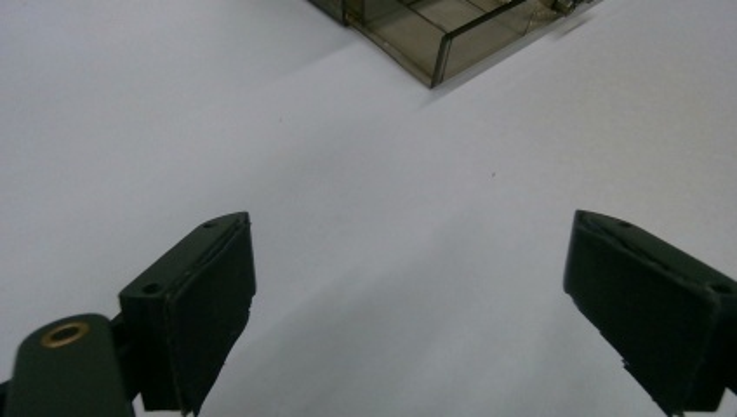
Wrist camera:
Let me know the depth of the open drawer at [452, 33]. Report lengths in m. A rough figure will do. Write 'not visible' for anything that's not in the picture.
Around 0.18 m
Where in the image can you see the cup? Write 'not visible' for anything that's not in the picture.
not visible
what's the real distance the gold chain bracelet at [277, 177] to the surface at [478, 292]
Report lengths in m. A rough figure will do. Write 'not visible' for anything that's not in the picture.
not visible
